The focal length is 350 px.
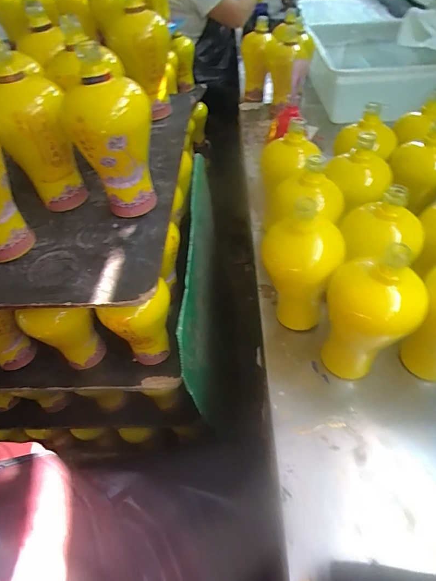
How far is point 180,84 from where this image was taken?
123.2 cm

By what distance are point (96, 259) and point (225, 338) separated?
1011mm

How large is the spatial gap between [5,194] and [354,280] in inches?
16.57

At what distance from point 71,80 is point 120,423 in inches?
25.92

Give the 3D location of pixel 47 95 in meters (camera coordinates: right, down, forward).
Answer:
(-0.207, -0.236, 0.435)

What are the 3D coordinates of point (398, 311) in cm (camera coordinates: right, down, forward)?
(19.8, 2.3, 38.9)

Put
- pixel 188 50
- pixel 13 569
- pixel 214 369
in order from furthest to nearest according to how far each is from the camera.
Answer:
pixel 214 369 → pixel 188 50 → pixel 13 569

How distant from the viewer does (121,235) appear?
1.654 feet

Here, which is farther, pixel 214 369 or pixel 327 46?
pixel 214 369

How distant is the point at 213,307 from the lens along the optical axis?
1.553 meters

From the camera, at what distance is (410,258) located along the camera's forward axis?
0.477 m

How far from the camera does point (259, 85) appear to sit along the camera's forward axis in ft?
3.665

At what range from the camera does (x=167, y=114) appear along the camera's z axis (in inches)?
29.01

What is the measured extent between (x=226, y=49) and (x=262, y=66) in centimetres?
50.3

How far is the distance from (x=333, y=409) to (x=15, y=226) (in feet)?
1.573

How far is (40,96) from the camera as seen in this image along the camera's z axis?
430 millimetres

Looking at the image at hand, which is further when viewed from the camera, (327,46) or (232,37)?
(232,37)

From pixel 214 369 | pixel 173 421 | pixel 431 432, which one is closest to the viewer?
pixel 431 432

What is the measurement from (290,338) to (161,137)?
1.456 ft

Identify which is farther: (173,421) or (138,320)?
(173,421)

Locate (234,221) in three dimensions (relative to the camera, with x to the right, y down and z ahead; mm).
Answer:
(72, -310, 1592)

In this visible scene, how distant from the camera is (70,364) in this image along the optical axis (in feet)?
1.987

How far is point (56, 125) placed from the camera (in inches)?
17.18
